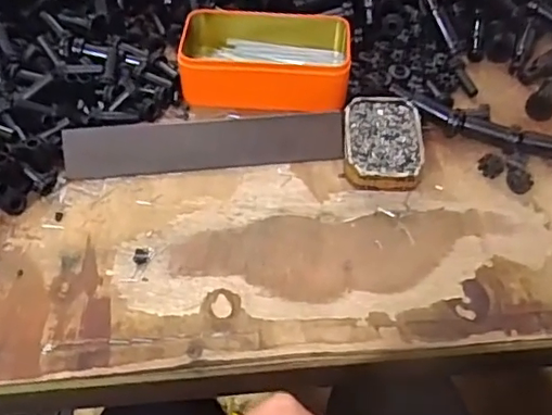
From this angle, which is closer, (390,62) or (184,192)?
(184,192)

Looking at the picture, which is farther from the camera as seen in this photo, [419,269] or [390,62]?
[390,62]

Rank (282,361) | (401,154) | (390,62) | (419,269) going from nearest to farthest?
(282,361) → (419,269) → (401,154) → (390,62)

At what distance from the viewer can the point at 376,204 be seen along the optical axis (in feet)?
1.557

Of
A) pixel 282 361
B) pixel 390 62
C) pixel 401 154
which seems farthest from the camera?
pixel 390 62

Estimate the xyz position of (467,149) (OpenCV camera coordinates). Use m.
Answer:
(0.158, -0.048, 0.507)

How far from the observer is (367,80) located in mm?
524

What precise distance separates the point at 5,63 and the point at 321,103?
0.851 feet

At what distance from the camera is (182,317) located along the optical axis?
1.359ft

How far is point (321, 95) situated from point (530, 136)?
6.78 inches

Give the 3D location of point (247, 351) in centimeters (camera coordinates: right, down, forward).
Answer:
(-1.8, 9.2, 40.1)

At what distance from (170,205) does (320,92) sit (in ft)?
0.517

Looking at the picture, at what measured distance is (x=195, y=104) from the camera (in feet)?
1.768

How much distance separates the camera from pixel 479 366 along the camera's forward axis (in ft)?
1.562

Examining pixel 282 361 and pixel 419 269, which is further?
pixel 419 269

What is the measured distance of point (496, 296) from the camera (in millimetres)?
423

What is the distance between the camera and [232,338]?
40.6 cm

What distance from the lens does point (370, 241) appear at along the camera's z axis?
45.6 centimetres

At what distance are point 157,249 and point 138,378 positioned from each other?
0.307ft

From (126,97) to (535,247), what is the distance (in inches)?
13.53

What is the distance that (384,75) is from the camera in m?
0.532

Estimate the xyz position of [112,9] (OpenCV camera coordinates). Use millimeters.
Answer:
(-155, -187, 594)

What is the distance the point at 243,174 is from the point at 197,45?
5.77 inches
